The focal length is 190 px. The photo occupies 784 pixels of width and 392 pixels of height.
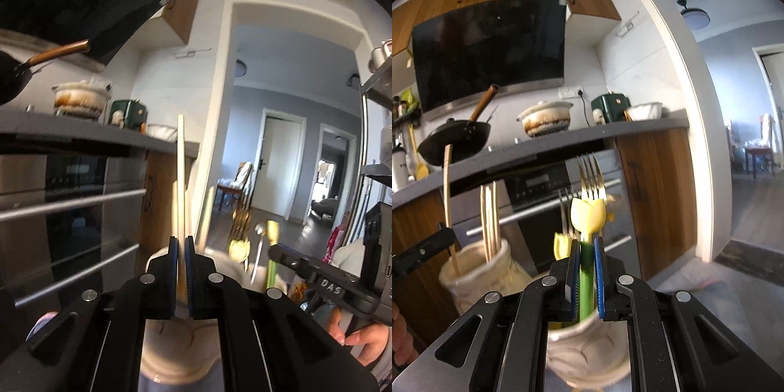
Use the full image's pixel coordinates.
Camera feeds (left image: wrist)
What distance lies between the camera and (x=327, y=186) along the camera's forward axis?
3.602 m

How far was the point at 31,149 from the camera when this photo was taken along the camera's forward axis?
27.4 centimetres

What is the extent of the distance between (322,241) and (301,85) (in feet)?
9.039

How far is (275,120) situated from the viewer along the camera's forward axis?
3368mm

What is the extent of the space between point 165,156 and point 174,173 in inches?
5.05

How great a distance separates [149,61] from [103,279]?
139.7 centimetres

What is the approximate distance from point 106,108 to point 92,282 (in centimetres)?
100.6

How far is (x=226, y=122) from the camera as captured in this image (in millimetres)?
1159

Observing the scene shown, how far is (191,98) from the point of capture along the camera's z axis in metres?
1.015

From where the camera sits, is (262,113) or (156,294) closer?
(156,294)

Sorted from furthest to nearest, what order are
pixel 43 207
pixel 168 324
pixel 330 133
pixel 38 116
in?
1. pixel 330 133
2. pixel 43 207
3. pixel 38 116
4. pixel 168 324

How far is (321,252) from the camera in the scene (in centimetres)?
198.9

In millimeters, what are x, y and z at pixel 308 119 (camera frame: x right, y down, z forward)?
(2269, -1505, 2982)

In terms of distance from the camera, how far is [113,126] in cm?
42.3

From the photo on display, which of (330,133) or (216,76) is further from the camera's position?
(330,133)

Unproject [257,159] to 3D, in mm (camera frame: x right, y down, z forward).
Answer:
(1215, -713, 3458)

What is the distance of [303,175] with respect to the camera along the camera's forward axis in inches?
125.01
